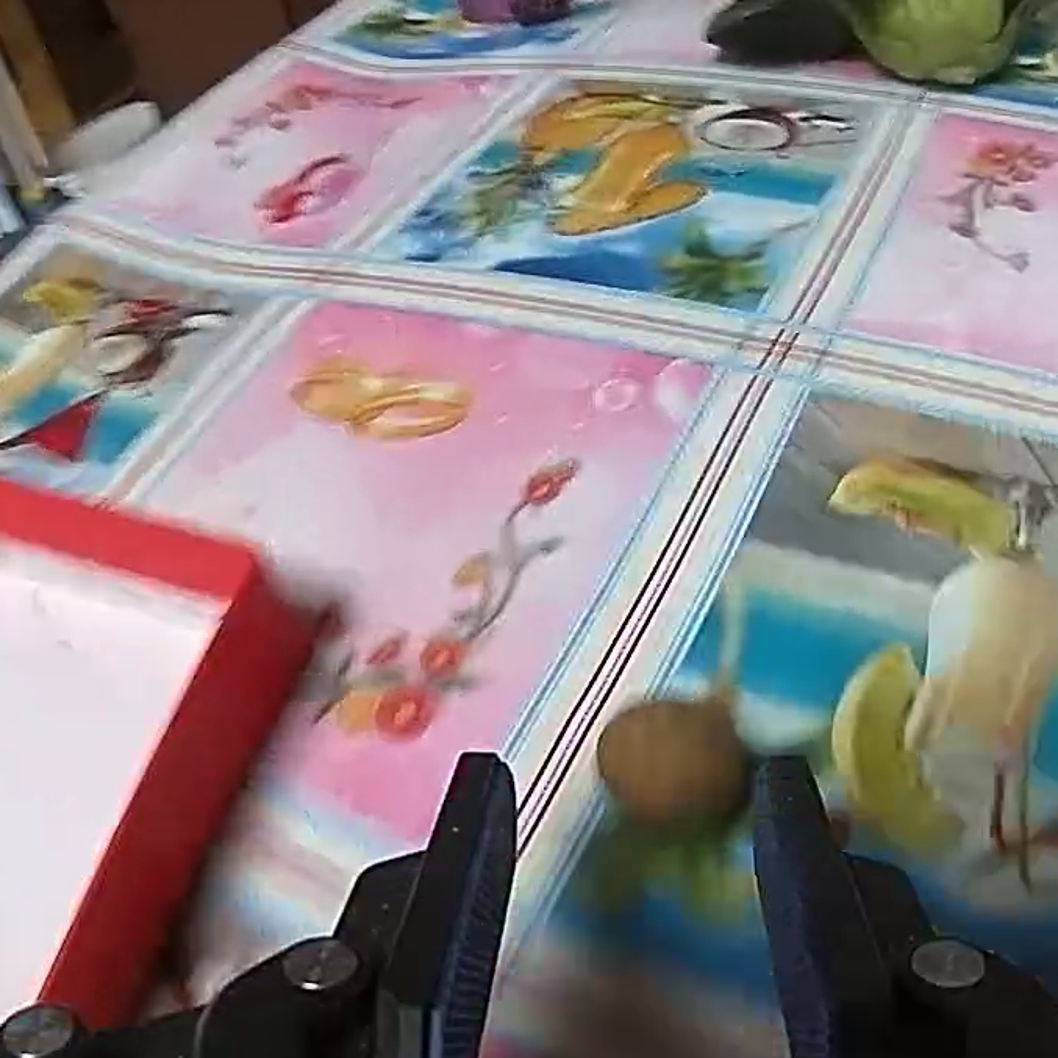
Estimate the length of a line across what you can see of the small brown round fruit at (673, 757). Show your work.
True span ≈ 2.1 cm
Opposite edges: (673, 697), (673, 830)
Span in pixels = 830 - 697 = 133 px
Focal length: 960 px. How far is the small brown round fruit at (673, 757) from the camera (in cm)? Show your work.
Depth = focal length * true span / span in pixels = 960 * 2.1 / 133 = 15.2 cm
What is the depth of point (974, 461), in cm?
19.1
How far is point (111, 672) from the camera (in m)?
0.181
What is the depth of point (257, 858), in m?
0.156
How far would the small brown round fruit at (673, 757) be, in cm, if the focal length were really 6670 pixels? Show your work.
Depth = focal length * true span / span in pixels = 6670 * 2.1 / 133 = 105.3 cm
